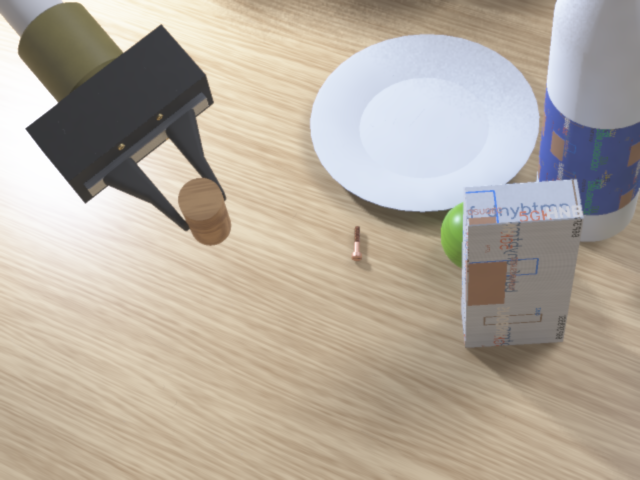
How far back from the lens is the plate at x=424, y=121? 1109 mm
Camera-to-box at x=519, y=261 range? 866 mm
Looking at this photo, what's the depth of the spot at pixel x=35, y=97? 1176 mm
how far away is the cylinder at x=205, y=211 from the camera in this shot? 789 mm
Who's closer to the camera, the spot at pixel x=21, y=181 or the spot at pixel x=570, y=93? the spot at pixel x=570, y=93
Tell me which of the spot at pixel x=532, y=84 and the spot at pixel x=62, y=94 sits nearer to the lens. the spot at pixel x=62, y=94
